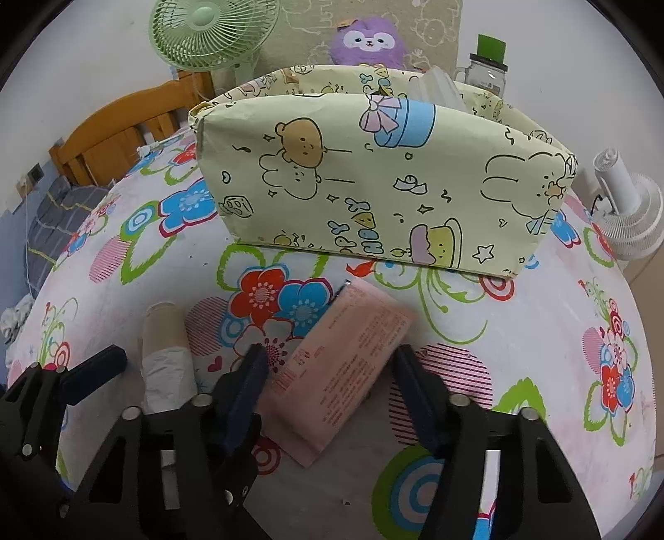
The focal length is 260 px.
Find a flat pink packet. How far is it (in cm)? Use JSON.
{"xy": [340, 362], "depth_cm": 11.3}
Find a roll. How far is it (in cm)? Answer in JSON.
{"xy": [166, 349], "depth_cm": 11.1}
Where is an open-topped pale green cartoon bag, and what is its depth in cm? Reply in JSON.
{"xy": [374, 179], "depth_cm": 10.3}
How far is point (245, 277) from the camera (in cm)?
15.4
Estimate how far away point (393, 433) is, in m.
0.100
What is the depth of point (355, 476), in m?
0.089
